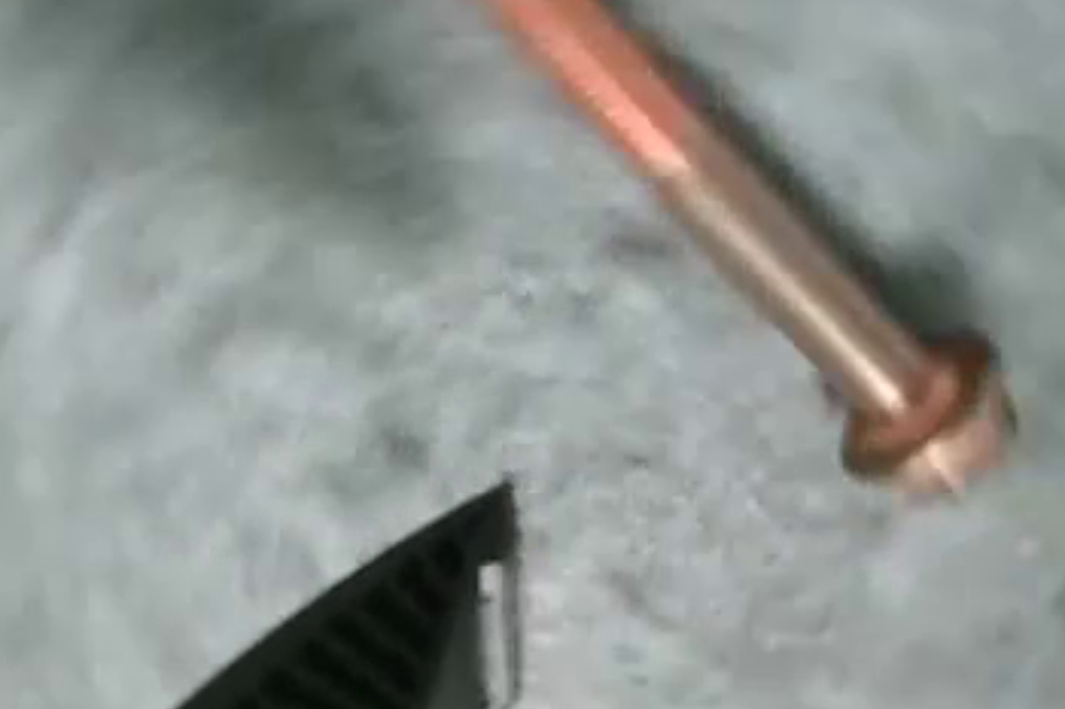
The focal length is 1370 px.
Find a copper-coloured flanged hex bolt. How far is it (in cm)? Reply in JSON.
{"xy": [926, 430], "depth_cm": 14.3}
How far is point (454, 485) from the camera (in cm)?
15.0
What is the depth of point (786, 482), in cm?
15.6
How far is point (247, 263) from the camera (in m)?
0.140
